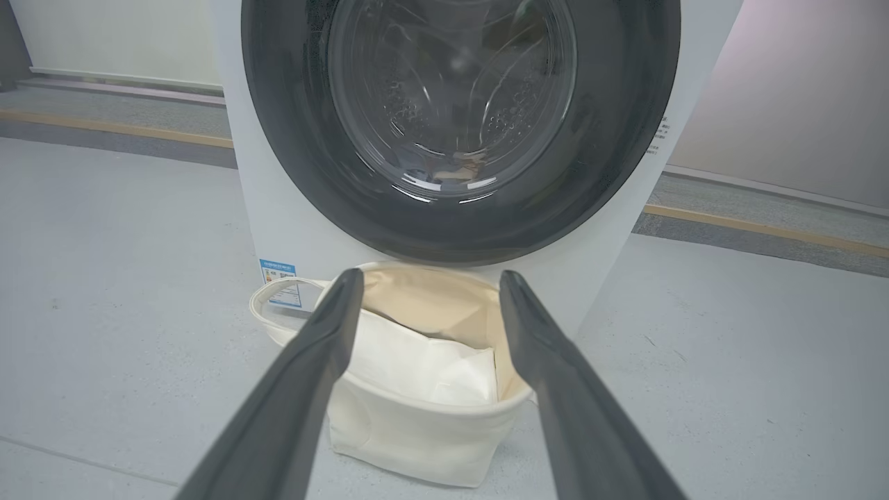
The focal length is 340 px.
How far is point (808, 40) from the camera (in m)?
1.056
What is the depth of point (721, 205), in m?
1.215
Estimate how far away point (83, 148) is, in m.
1.251
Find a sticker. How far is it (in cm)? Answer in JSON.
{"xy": [269, 266], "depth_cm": 62.0}
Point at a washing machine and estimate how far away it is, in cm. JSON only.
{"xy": [458, 126], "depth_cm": 48.1}
